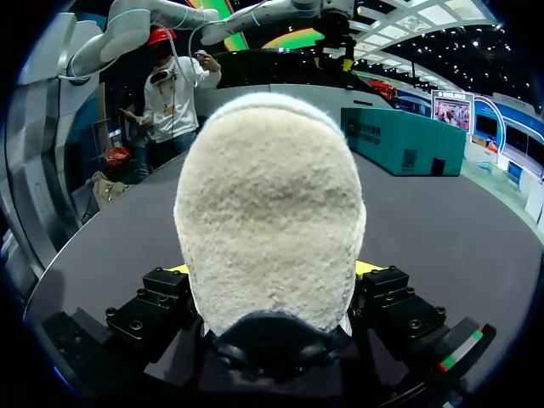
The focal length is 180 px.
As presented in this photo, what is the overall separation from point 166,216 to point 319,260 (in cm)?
24.8

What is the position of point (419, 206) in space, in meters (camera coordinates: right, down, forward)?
(0.218, 0.017, 0.210)

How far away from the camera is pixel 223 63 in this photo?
1.989 metres

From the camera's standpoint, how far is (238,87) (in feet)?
6.919

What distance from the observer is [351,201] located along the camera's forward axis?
1.65 inches

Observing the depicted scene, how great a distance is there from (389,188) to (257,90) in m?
2.381

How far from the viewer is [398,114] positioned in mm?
276

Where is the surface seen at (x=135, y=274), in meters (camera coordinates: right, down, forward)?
(-0.139, 0.078, 0.125)

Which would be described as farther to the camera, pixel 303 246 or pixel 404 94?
pixel 404 94

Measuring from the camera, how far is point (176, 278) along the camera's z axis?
0.229ft

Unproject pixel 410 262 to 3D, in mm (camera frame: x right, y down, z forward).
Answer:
(128, 63, 127)

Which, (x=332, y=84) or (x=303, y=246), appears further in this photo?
(x=332, y=84)

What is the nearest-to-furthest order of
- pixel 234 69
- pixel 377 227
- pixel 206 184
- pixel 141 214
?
1. pixel 206 184
2. pixel 377 227
3. pixel 141 214
4. pixel 234 69

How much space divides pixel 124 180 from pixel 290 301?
2.409m

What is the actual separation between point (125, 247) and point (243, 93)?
2.478m

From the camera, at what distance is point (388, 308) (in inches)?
1.97

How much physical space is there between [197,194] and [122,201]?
14.99 inches

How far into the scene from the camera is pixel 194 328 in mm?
62

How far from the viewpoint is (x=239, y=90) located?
2.126 m

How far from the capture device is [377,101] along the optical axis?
220.7 cm

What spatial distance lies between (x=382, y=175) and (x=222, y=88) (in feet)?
8.140

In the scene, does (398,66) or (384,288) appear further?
(398,66)

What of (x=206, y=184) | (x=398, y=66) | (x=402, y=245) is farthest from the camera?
(x=398, y=66)
